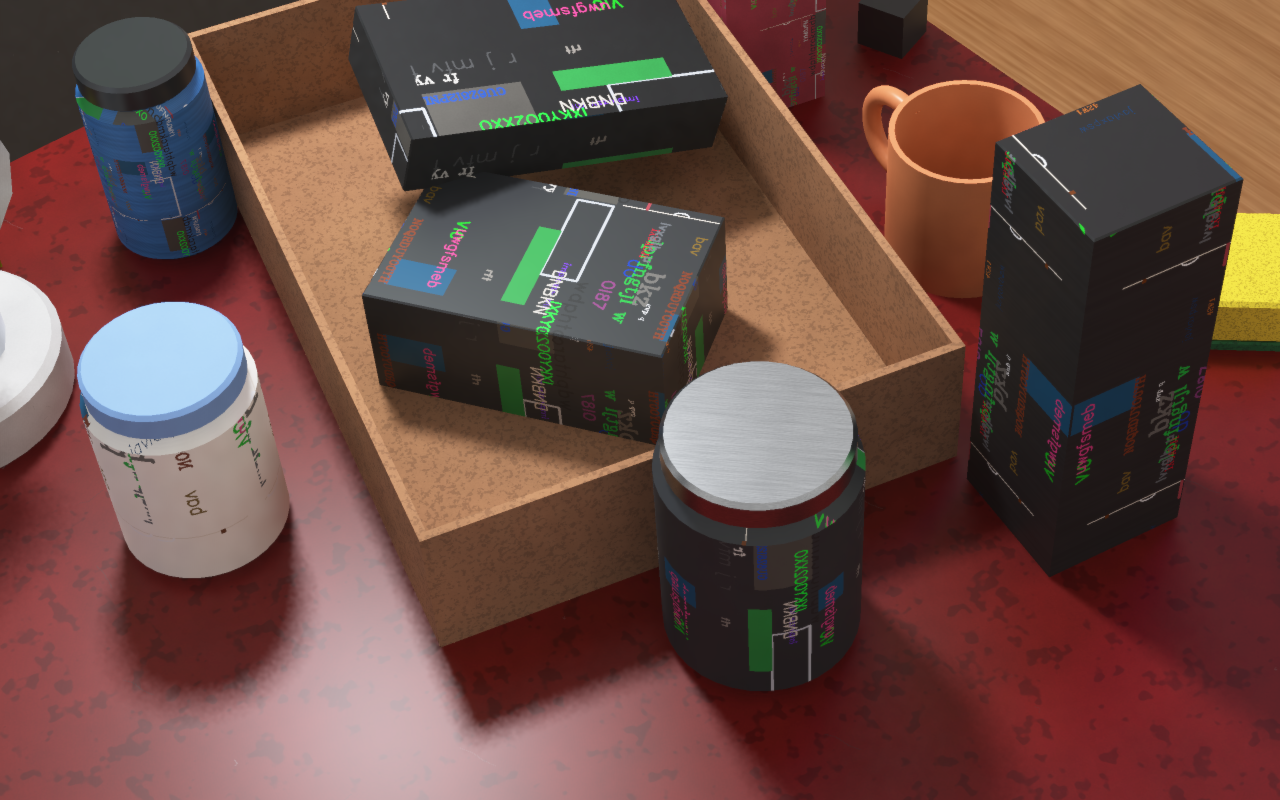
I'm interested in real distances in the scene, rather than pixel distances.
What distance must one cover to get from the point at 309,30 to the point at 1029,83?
1.194 metres

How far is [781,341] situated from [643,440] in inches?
3.70

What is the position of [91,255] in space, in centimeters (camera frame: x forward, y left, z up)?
(118.7, 29.0, 7.6)

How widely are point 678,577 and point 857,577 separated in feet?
0.256

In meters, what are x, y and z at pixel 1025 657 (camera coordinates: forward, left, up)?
(0.982, -0.168, -0.112)

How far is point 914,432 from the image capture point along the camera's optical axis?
3.398 ft

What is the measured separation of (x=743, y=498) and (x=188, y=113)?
0.395 m

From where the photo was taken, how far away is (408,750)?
38.03 inches

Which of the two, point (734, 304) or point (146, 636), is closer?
point (146, 636)

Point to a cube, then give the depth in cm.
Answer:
[891,24], 124.9 cm

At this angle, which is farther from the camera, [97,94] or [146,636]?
[97,94]

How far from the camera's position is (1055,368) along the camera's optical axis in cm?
92.6

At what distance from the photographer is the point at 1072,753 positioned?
3.109 feet

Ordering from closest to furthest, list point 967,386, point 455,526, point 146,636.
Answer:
point 455,526 → point 146,636 → point 967,386

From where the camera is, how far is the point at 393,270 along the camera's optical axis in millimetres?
1071

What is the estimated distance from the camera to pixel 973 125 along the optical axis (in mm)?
1144

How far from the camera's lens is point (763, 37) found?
1194mm

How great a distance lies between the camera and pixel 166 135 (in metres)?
1.116
